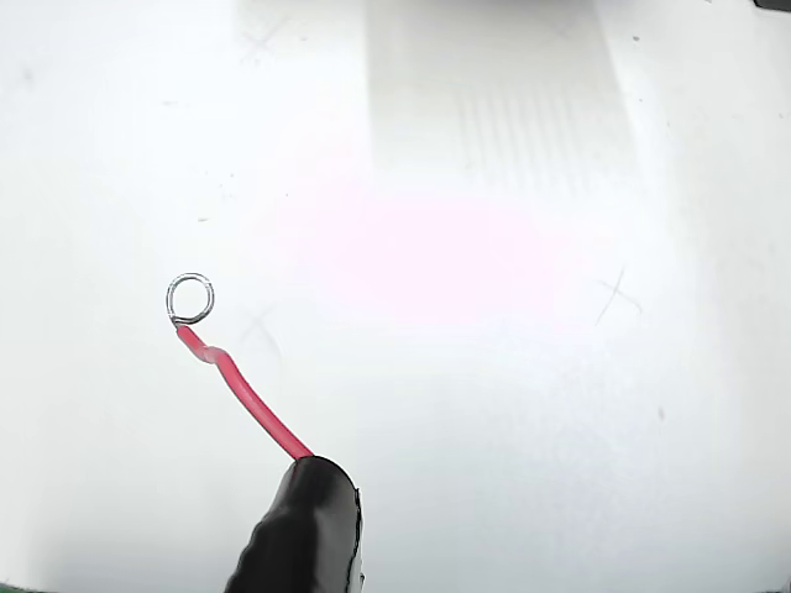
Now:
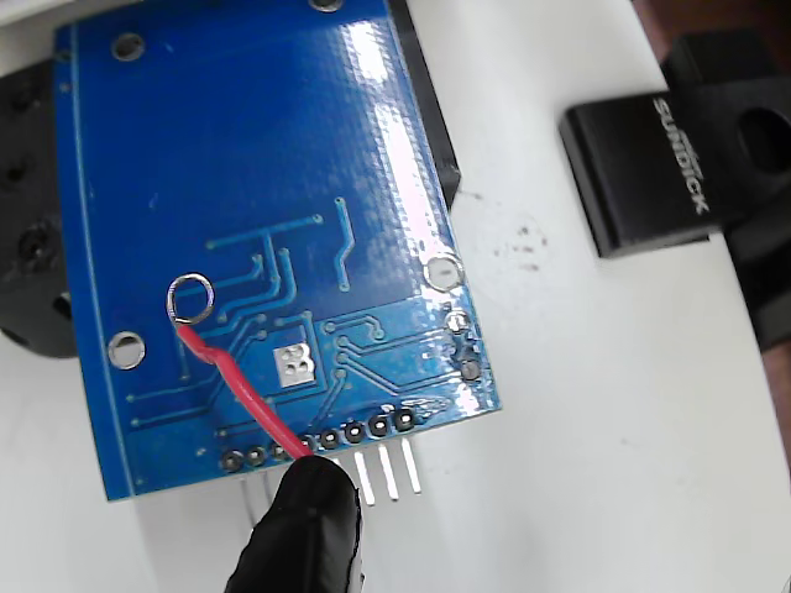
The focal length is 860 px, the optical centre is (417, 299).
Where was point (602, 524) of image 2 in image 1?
[767, 167]
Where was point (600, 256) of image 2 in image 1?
[757, 6]
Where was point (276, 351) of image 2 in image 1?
out of view
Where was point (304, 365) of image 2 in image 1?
out of view
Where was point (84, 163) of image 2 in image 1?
out of view
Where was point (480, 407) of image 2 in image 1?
out of view
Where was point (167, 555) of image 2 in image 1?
[406, 117]
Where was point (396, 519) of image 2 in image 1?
[604, 122]
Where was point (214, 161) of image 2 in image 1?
out of view
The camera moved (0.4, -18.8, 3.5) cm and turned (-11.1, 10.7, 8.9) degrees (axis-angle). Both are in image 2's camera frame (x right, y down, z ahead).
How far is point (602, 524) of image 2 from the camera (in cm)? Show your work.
Same point in image 1: (767, 167)
Lens distortion: too large to triangulate
Depth by eye ≈ 24.9 cm
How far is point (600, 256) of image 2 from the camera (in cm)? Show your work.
Same point in image 1: (757, 6)
Lens distortion: too large to triangulate
Depth by eye ≈ 27.0 cm
